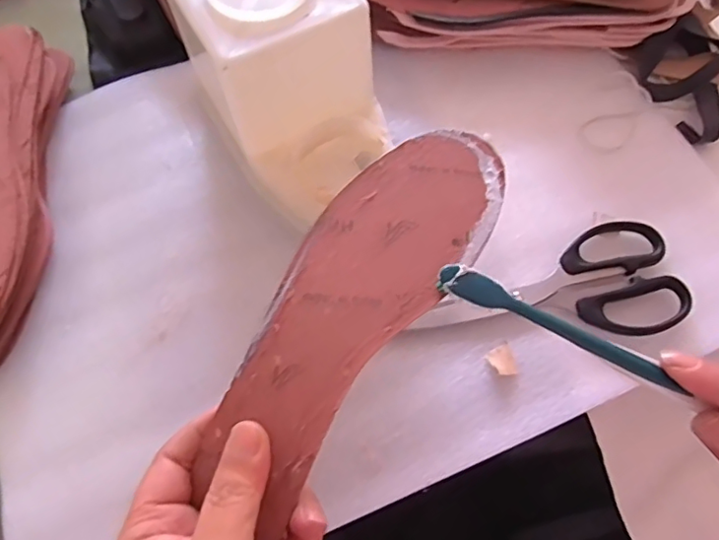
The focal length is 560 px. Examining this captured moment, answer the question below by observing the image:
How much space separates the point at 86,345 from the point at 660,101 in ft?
1.50

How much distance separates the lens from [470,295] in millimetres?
250

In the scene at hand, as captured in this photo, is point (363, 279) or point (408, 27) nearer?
point (363, 279)

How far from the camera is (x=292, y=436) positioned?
247 millimetres

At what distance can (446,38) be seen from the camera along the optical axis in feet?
1.50

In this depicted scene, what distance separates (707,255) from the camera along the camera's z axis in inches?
14.61

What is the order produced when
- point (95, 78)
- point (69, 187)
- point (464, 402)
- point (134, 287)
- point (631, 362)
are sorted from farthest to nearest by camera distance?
point (95, 78) → point (69, 187) → point (134, 287) → point (464, 402) → point (631, 362)

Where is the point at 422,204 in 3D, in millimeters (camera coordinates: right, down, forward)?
(32, -33, 279)

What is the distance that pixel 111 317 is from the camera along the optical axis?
369mm

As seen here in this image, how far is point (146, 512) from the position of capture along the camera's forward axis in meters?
0.24

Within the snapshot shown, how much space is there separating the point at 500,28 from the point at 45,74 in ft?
1.17

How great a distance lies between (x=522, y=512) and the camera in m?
0.42

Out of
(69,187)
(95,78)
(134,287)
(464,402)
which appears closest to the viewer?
(464,402)

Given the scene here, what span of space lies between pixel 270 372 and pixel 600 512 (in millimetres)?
284

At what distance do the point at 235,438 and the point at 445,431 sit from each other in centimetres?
13.6

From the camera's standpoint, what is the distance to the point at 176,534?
0.788 ft

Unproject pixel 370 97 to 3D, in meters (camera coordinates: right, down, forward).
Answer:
(0.008, -0.120, 0.391)

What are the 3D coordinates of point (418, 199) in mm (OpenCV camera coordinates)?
(30, -35, 280)

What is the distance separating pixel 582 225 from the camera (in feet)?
1.25

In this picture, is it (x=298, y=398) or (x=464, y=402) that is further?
(x=464, y=402)

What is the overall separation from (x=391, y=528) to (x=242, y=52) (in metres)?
0.37

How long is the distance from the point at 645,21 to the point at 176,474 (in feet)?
1.52
